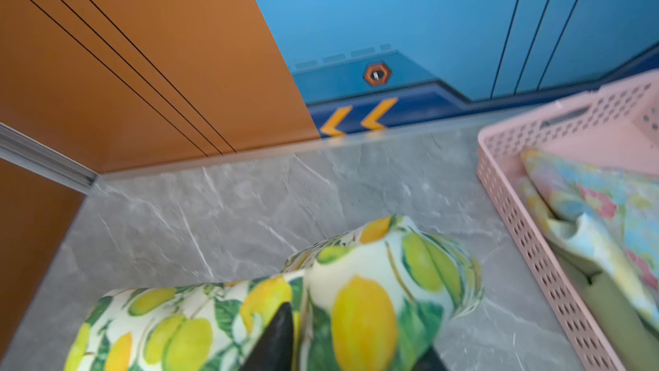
Would a line sliding down from the top of the photo reach the pastel flowered skirt @ [651, 229] before the olive green skirt @ [613, 324]? yes
In OpenGL-style texture coordinates with v = 0 at the bottom of the image, which has the smaller v, the pastel flowered skirt @ [651, 229] or the olive green skirt @ [613, 324]? the olive green skirt
